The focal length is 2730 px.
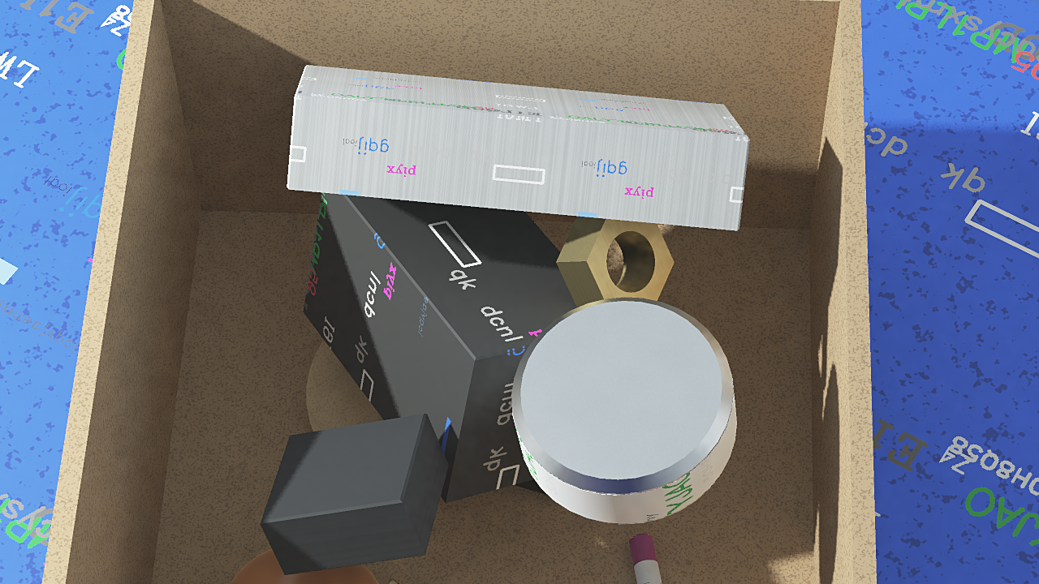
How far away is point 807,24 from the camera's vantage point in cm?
113.8

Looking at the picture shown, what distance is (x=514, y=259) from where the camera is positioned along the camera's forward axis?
1.11 m

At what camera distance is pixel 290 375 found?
4.017ft

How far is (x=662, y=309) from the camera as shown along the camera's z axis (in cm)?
105.3

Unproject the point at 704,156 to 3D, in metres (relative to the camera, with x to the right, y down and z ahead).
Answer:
(0.072, -0.053, 1.062)

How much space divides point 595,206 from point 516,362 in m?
0.07

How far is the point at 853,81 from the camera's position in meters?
1.10

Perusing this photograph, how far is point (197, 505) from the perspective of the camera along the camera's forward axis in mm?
1189

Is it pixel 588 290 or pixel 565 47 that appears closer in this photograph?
pixel 588 290

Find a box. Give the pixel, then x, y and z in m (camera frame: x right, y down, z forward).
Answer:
[437,319], at (-0.033, 0.011, 1.080)

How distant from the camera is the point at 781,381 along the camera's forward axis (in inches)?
48.02

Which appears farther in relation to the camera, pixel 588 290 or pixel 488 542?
pixel 488 542

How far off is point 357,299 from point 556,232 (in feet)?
0.51

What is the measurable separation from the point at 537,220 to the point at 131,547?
265mm

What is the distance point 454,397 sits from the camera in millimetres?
1081

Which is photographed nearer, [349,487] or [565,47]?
[349,487]

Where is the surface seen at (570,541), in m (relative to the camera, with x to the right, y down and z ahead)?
(0.022, 0.108, 1.177)

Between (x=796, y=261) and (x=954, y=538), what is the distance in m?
0.15
